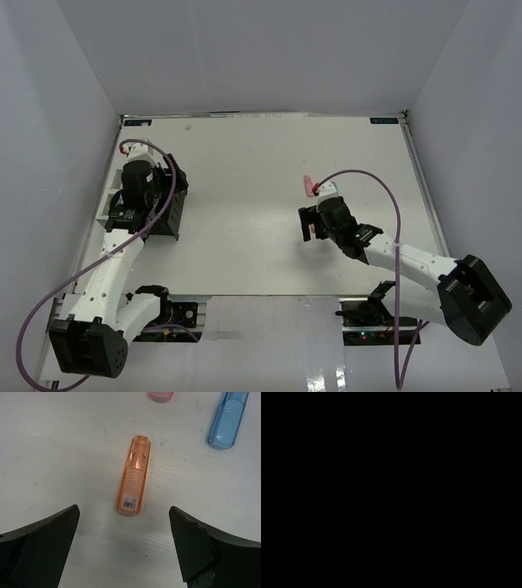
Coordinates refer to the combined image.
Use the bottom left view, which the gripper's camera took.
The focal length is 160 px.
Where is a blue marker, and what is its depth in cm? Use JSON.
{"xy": [228, 418], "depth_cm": 16.5}
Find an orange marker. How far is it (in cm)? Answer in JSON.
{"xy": [134, 476], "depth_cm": 16.9}
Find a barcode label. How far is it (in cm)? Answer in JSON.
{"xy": [129, 504], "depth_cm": 17.0}
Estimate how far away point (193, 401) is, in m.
0.176
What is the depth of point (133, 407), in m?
0.176
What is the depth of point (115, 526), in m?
0.186
